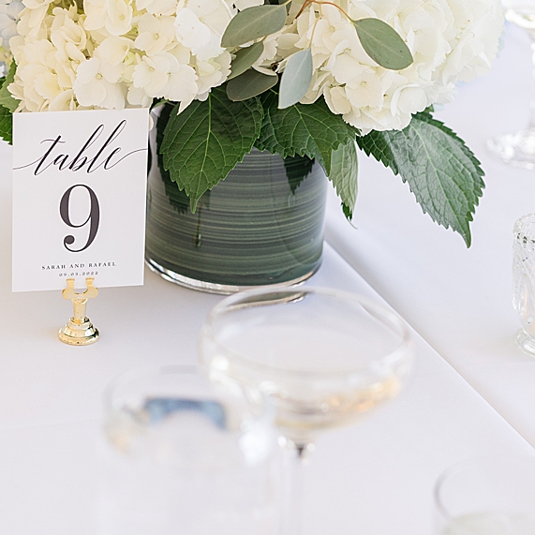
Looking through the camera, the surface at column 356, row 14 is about 932 mm away.
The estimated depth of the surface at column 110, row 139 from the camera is 966 mm.
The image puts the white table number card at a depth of 975 mm.
